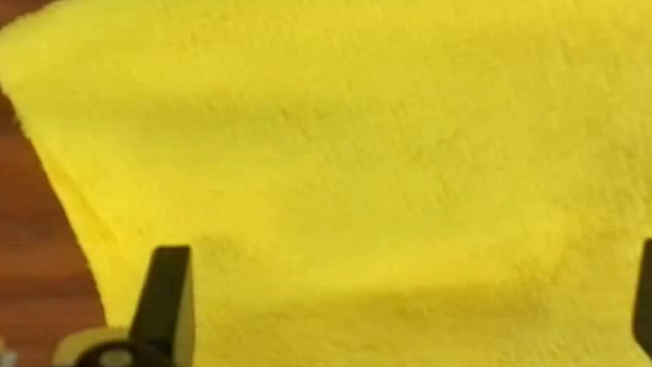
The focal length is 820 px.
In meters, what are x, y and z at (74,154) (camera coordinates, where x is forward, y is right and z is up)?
(0.177, -0.055, 0.006)

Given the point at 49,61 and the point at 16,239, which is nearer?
the point at 49,61

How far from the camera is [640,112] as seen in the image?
17.4 cm

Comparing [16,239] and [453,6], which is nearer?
[453,6]

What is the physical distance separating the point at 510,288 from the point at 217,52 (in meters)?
0.08

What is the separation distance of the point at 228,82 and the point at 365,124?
3.0cm

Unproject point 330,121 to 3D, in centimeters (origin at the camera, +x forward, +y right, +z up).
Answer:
(17.5, 0.1, 1.3)

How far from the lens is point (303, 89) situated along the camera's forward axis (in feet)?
0.56

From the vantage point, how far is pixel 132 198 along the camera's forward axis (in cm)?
18.0

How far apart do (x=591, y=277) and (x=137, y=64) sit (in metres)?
0.11

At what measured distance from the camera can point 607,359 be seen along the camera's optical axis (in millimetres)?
187

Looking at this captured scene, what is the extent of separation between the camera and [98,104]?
0.570 ft

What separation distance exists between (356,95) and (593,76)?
0.05 meters

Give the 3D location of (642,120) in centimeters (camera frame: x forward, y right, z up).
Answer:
(17.4, 6.5, 1.3)

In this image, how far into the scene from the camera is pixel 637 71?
0.563ft

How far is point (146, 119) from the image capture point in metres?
0.17

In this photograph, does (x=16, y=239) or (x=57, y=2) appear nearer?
(x=57, y=2)

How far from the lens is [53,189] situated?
0.624ft

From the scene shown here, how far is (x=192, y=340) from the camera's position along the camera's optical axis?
5.77 inches

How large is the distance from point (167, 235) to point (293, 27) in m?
0.05

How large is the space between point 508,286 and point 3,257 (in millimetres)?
119
